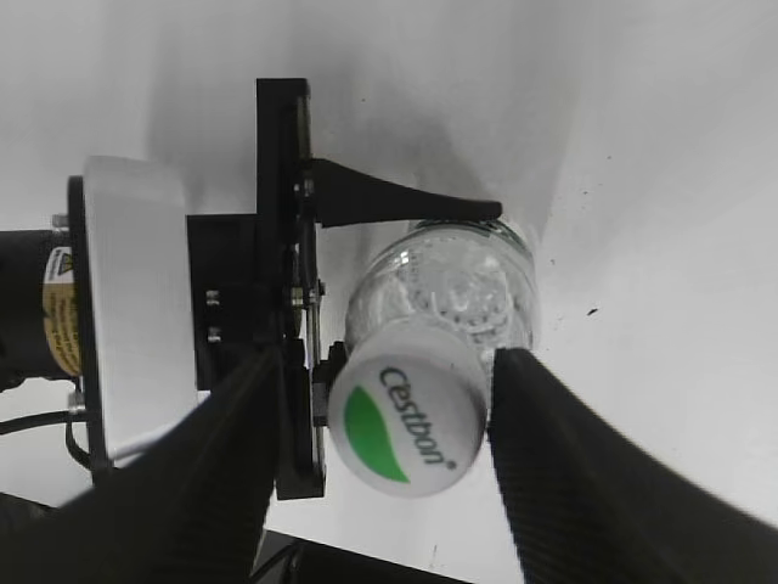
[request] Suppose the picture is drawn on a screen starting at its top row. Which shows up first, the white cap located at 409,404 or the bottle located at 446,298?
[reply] The bottle.
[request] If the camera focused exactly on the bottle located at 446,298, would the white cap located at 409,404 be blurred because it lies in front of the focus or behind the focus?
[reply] In front of the focus.
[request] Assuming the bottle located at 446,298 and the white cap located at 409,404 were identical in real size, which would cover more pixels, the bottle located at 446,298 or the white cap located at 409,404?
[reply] The white cap.
